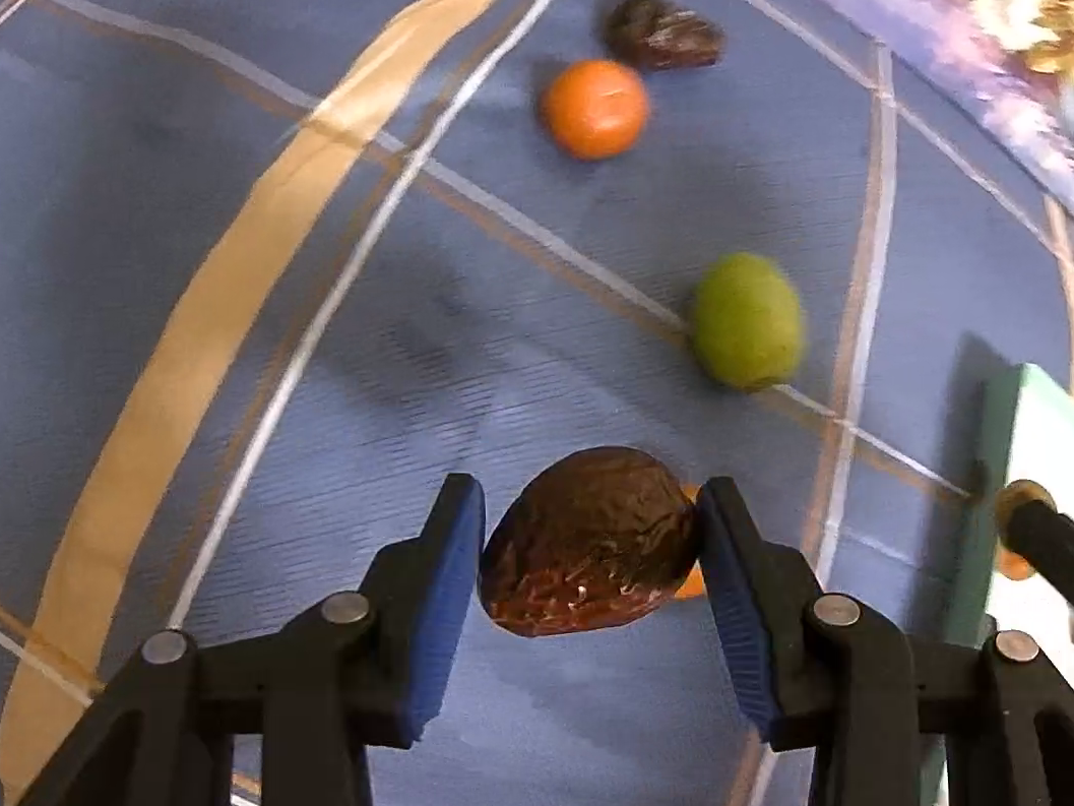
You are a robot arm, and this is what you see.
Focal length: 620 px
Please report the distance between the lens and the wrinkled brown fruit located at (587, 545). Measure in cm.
10.1

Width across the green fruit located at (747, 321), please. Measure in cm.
4.2

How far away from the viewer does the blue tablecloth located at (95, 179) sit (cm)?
16.8

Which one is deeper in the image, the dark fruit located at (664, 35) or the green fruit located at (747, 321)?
dark fruit

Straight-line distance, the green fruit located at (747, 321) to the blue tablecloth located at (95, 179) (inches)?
9.3

